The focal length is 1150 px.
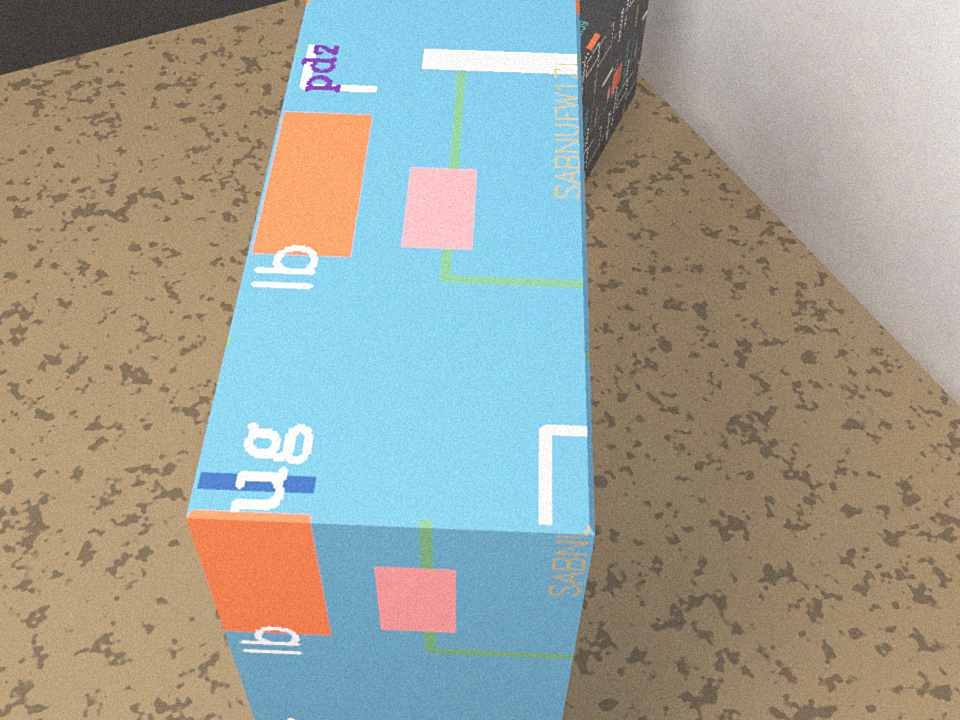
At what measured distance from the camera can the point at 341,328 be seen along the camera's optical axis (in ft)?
0.554

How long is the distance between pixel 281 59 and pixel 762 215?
0.319 m

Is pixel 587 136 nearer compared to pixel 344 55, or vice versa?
pixel 344 55

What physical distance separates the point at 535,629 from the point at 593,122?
0.497 m

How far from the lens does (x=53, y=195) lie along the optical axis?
65.0 centimetres

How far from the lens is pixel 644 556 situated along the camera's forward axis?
0.508 m

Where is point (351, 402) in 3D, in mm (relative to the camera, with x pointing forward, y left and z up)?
(160, 18, -6)

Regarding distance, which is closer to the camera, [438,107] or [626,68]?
[438,107]

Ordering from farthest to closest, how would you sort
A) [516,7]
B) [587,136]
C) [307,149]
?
[587,136] > [516,7] > [307,149]

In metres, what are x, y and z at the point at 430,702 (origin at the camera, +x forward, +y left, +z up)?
(0.191, 0.008, -0.057)

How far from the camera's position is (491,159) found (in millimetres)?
193

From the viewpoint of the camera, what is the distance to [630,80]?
27.13 inches

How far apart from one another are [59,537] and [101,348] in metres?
0.110

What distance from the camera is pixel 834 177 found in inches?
25.90

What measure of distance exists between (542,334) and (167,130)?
571 mm

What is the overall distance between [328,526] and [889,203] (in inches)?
21.37

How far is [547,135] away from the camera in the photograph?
19.8 cm

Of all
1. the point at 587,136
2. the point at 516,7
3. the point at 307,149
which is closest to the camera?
the point at 307,149

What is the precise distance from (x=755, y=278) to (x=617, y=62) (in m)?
0.143

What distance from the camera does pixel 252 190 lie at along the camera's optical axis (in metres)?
0.655

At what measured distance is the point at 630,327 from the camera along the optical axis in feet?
1.947

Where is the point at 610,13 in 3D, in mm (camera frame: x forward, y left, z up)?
(595, -68, 179)

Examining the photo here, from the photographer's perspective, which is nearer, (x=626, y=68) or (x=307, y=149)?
(x=307, y=149)
